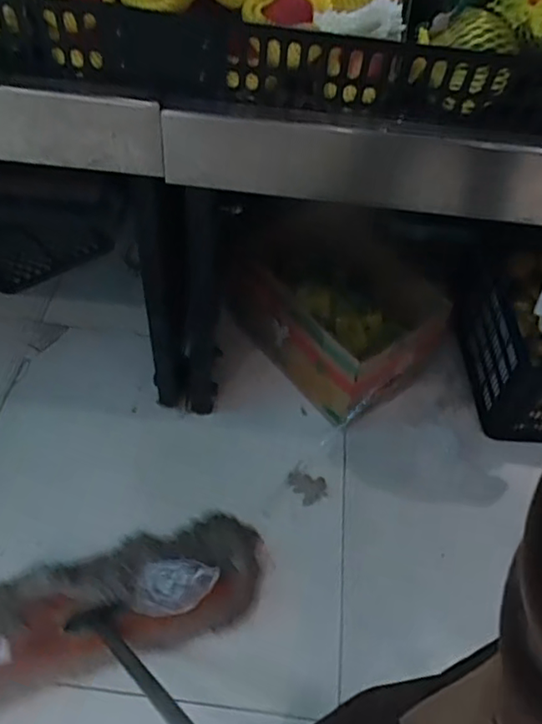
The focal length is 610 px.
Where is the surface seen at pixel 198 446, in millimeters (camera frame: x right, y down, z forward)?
(-186, 215, 1578)

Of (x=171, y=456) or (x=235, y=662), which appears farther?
(x=171, y=456)

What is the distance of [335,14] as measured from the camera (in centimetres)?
73.5

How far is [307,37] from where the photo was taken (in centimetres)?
76.0

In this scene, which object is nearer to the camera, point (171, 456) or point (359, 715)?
point (359, 715)

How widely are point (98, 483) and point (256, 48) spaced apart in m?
1.159

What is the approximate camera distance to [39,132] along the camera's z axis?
0.881 meters

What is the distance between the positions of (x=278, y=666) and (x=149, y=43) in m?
1.099

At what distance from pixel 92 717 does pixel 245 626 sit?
31.3 centimetres

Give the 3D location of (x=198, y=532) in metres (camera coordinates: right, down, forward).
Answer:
(-0.156, 0.366, 1.331)

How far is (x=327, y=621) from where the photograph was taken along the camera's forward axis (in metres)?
1.258

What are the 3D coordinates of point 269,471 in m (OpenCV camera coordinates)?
(-0.005, 0.278, 1.578)

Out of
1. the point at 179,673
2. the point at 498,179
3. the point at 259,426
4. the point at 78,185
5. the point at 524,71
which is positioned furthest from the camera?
the point at 259,426

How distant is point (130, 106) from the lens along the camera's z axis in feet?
2.732

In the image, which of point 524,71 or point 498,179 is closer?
point 524,71

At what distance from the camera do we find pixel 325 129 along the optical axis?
0.831 metres

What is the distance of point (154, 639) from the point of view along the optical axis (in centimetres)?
118.7

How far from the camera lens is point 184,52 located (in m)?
0.781

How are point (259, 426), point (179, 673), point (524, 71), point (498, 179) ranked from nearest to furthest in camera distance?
point (524, 71) → point (498, 179) → point (179, 673) → point (259, 426)

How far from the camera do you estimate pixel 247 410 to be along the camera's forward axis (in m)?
1.549

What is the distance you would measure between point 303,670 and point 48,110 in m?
1.081

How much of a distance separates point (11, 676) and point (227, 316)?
891 millimetres

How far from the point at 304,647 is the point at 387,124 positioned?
973 millimetres
